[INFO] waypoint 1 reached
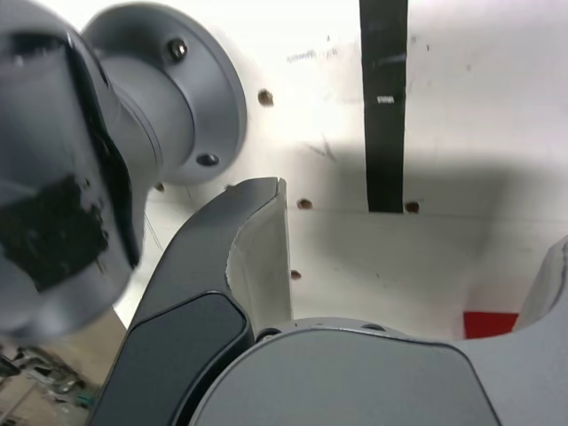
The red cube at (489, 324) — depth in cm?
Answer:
22.5 cm
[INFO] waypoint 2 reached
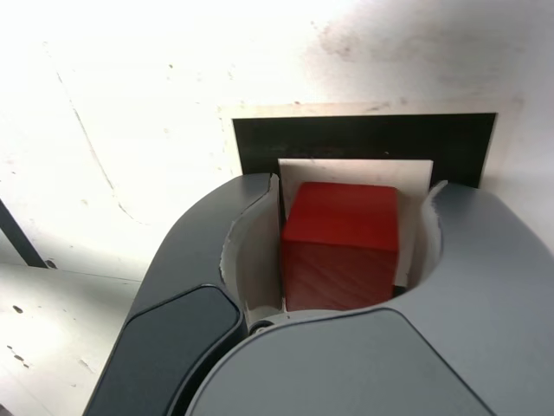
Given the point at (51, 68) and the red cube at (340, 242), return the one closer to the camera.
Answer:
the red cube at (340, 242)
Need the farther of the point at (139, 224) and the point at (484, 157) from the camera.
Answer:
the point at (139, 224)
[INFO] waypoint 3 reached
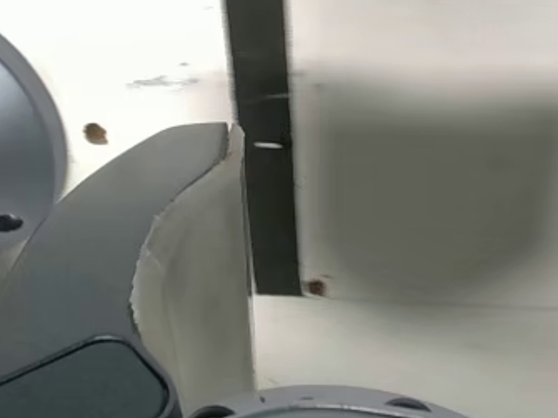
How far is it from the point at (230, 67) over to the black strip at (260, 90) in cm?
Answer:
1.3 cm
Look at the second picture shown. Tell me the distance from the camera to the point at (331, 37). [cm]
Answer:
11.4 cm
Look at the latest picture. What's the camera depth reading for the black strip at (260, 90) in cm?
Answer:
21.6 cm
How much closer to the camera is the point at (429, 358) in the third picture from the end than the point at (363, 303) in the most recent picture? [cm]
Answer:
20.8 cm
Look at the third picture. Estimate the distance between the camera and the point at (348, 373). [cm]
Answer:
28.5 cm
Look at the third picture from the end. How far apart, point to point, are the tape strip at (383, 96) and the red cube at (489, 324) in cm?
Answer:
16.5 cm
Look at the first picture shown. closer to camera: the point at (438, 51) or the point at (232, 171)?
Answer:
the point at (438, 51)
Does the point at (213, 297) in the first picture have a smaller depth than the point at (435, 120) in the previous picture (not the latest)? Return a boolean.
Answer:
true
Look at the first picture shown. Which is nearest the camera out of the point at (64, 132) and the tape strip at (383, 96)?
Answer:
the point at (64, 132)
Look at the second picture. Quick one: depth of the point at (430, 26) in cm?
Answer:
10.5 cm
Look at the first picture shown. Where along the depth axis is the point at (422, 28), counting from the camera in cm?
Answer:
14.8 cm
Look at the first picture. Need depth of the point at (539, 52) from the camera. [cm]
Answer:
14.1 cm
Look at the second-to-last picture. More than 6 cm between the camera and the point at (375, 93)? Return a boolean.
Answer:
true
